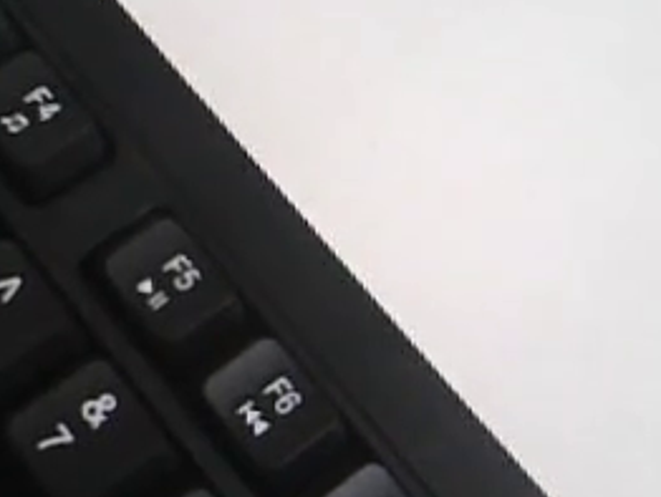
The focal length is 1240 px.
Operator: Depth estimate for pixel (513, 309), please. [cm]
Robot: 17 cm
Operator: What's the camera depth reading for pixel (31, 296) in cm?
Robot: 14 cm
Operator: Range to pixel (364, 160) in cm?
Robot: 18 cm
